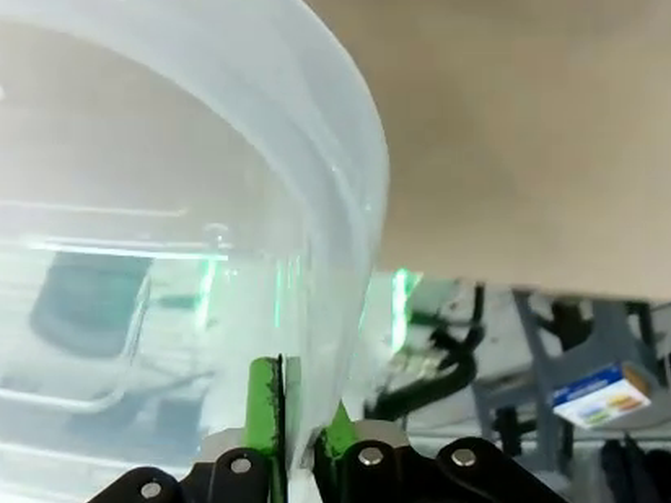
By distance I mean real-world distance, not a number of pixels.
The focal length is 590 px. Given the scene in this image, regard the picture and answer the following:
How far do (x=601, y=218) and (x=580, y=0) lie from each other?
10.4cm

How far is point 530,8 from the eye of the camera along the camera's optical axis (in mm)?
165

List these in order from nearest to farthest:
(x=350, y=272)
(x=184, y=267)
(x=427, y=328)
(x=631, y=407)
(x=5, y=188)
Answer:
(x=350, y=272)
(x=5, y=188)
(x=184, y=267)
(x=427, y=328)
(x=631, y=407)

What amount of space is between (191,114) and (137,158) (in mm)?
26

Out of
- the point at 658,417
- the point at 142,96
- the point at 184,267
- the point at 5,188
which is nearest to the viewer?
the point at 142,96

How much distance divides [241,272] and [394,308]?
0.210m

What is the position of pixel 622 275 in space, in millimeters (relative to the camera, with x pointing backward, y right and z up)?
(-264, 140, -11)

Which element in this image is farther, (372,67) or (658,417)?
(658,417)

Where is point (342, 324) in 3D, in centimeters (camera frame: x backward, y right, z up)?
(-11.7, 0.2, -1.4)

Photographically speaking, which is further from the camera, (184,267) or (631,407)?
(631,407)

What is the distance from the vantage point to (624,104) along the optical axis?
0.189 meters

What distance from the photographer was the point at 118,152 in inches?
7.35

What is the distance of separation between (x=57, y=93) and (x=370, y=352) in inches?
10.65

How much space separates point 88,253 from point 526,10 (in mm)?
188

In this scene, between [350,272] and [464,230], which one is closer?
[350,272]

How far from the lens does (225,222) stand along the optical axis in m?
0.209

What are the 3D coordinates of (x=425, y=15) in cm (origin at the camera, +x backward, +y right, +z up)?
(-17.0, 2.8, 7.2)

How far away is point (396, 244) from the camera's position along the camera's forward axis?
25.3cm

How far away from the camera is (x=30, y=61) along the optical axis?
0.160 m

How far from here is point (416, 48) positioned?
0.178m

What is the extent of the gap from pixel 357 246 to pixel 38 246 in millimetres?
165

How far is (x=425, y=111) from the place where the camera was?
0.198 metres

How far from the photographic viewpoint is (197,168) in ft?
0.631
